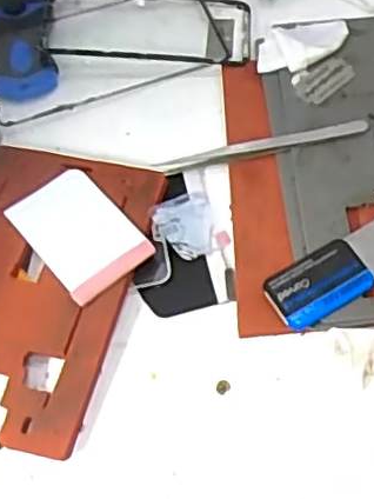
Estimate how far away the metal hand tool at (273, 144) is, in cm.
41.9
